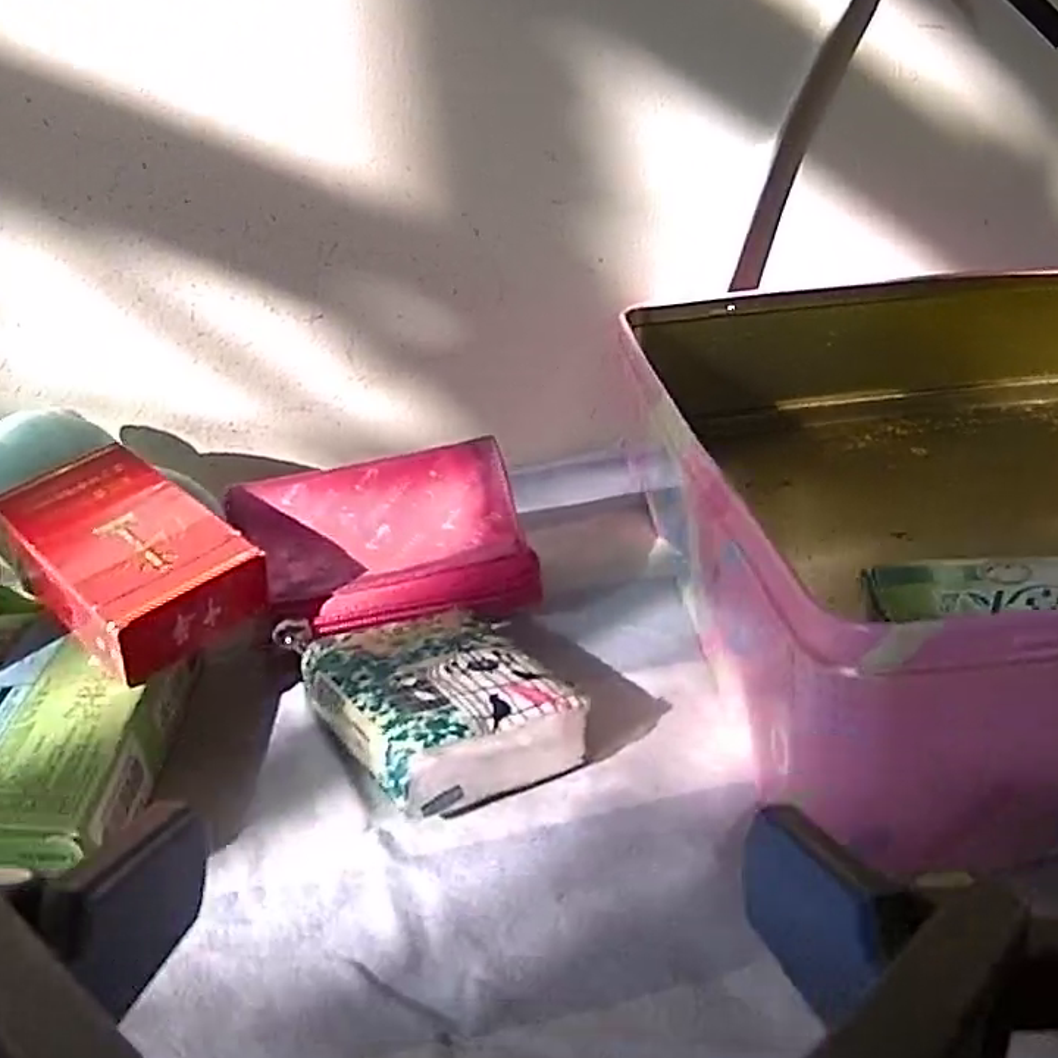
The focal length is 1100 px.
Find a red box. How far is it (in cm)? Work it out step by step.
Position in the image: (132, 567)
Opposite edges: (43, 603), (212, 514)
Apparent size = sqrt((212 - 43)^2 + (603 - 514)^2) = 191 px
Physical size ≈ 6.1 cm
Depth = focal length * physical size / apparent size = 1100 * 6.1 / 191 = 35.1 cm
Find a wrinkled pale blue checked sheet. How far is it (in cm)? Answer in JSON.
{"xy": [550, 952], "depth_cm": 23.8}
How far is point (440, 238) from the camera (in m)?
0.459
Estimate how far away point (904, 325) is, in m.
0.486
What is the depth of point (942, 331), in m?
0.487
